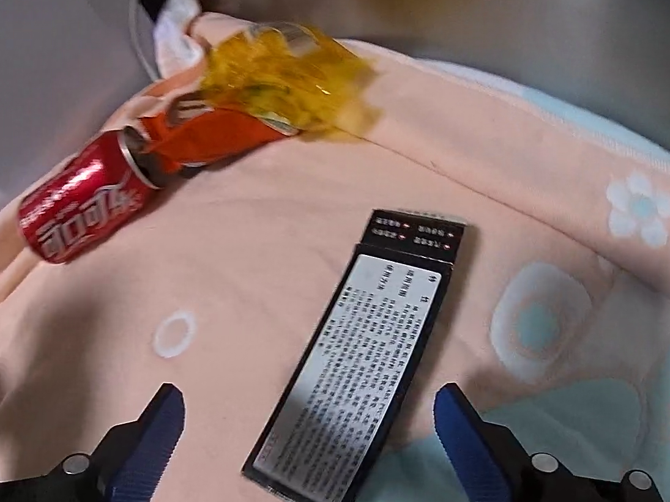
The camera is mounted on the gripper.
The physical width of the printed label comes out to four centimetres.
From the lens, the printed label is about fourteen centimetres away.
